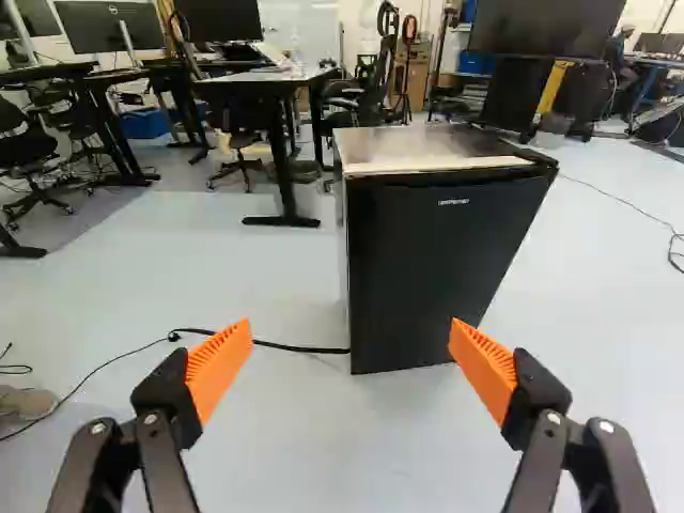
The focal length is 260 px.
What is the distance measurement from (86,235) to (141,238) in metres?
0.435

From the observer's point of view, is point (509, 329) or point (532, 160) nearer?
point (532, 160)

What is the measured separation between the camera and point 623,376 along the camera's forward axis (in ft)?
3.175

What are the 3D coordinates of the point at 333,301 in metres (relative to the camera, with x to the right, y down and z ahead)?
(-0.090, 0.156, 1.219)

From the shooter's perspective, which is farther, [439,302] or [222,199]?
[222,199]

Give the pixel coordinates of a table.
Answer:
(251, 78)

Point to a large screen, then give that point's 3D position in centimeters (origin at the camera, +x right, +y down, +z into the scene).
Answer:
(545, 22), at (188.5, -242.0, 236.4)

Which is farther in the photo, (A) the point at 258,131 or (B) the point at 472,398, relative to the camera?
(A) the point at 258,131

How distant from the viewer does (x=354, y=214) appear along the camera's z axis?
1.813 feet

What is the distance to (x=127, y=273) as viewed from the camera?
4.544ft

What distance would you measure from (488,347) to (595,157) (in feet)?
14.458

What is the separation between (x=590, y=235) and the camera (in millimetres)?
1711

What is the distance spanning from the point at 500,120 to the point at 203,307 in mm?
4337

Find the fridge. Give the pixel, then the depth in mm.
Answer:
(449,257), 661 mm

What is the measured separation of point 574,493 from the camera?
689 millimetres

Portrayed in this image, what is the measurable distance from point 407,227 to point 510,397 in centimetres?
50.0

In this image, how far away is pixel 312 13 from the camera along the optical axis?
3.671 metres

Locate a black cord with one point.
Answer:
(290, 347)

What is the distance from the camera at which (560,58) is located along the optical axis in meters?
2.469

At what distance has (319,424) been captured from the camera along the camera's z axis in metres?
0.805

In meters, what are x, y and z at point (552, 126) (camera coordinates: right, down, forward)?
(2.527, -1.819, 3.165)
